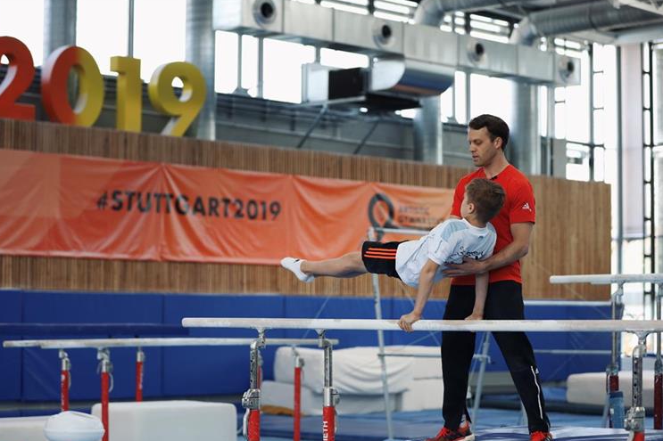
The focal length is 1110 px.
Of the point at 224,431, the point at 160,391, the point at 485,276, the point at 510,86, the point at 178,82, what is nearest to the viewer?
the point at 485,276

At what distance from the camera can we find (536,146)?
18.5m

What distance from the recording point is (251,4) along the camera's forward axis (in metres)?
13.2

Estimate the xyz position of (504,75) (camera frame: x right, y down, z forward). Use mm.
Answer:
(2542, -2135, 16338)

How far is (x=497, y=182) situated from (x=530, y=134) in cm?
1386

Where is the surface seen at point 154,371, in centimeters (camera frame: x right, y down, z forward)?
(-197, 170, 1242)

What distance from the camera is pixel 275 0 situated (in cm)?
1348

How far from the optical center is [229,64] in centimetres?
1609

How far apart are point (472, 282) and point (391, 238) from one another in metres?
9.37

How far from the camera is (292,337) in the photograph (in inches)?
538

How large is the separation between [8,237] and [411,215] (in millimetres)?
5881

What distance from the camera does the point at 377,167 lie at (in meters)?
15.3

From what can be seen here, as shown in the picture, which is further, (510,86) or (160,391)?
(510,86)

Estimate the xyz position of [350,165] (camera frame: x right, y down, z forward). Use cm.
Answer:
(25, -74, 1497)

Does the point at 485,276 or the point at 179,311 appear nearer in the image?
the point at 485,276

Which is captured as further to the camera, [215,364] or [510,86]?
[510,86]

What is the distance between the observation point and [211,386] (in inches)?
512

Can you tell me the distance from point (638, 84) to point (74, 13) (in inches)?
494

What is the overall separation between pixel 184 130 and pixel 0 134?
2.56 metres

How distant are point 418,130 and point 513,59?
194 cm

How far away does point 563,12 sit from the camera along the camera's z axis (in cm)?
1786

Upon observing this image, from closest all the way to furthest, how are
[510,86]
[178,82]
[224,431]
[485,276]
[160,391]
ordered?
[485,276], [224,431], [160,391], [178,82], [510,86]

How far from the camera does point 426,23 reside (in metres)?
16.4
